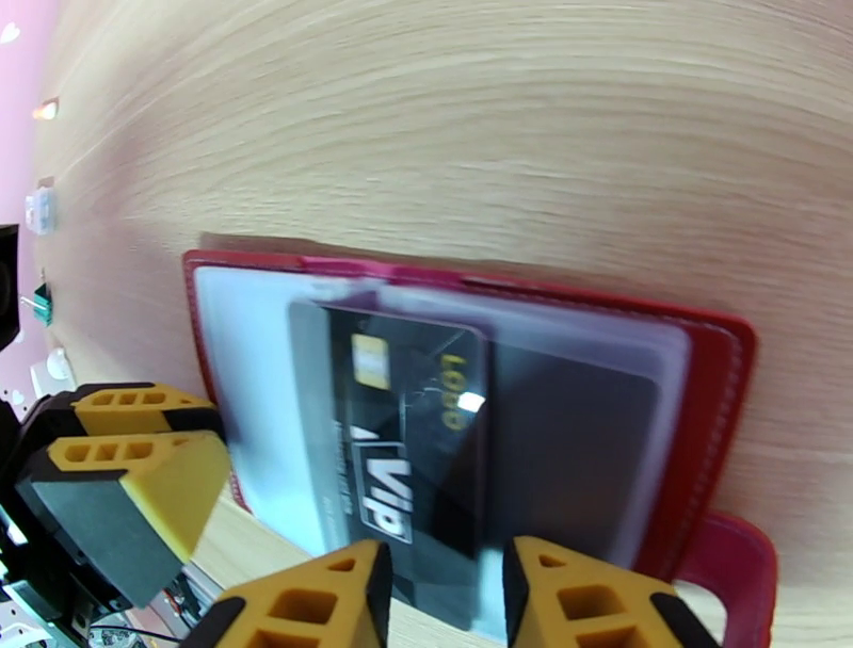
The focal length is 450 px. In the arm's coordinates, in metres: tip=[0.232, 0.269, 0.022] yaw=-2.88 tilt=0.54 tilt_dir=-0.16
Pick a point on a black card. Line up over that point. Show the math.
Black card: pixel (411, 449)
Where the gripper would land: (461, 546)
Gap right in the picture ≈ -0.012 m
Gap up in the picture ≈ 0.023 m
Picture right, in the arm's axes = (cos(yaw), sin(yaw)) = (cos(-2.88), sin(-2.88)) = (-0.966, -0.259)
Picture up, in the arm's axes = (-sin(yaw), cos(yaw)) = (0.259, -0.966)
Move = gap right · picture right + gap up · picture up = -0.012 · (-0.966, -0.259) + 0.023 · (0.259, -0.966) = (0.018, -0.019) m
New position = tip + move = (0.232, 0.269) + (0.018, -0.019) = (0.250, 0.250) m
Length of the move = √(0.018² + (-0.019)²) = 0.026 m
Already lined up (within 0.02 m)? 0.026 ≥ 0.02, so no
